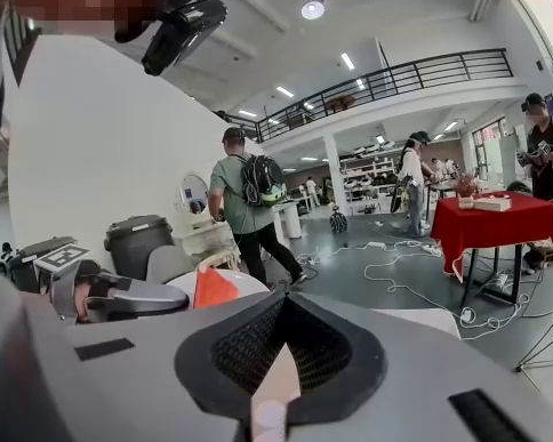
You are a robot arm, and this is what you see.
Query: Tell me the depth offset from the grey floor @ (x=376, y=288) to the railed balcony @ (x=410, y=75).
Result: 1.11 meters
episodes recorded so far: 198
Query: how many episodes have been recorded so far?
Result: 198 episodes
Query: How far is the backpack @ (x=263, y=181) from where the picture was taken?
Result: 1.35 meters
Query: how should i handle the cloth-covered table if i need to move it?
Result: clear the things off the top first and watch for the cables on the floor.
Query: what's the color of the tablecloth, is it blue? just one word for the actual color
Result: red
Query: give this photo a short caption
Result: people in a busy robotics-style workspace
